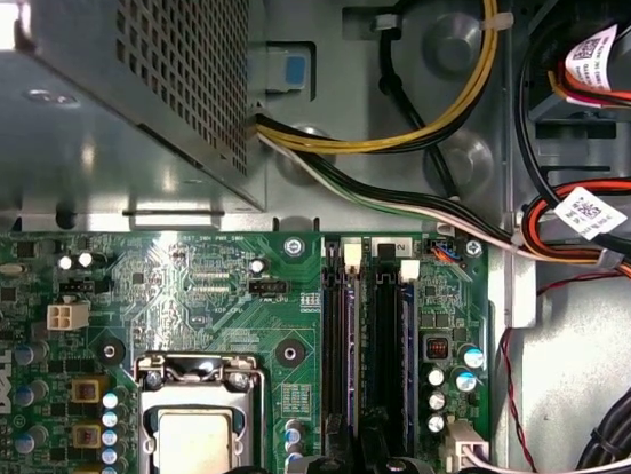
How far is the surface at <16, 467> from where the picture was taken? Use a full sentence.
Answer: The photo places the surface at <16, 467> at a depth of 18.5 centimetres.
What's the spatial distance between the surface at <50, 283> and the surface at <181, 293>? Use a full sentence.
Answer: Going straight from the surface at <50, 283> to the surface at <181, 293> covers 5.6 centimetres.
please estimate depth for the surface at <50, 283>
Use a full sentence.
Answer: Seen from the camera, the surface at <50, 283> lies at a depth of 19.0 centimetres.
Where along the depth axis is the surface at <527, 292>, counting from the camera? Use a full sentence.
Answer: The surface at <527, 292> has a depth from the camera of 18.5 centimetres.
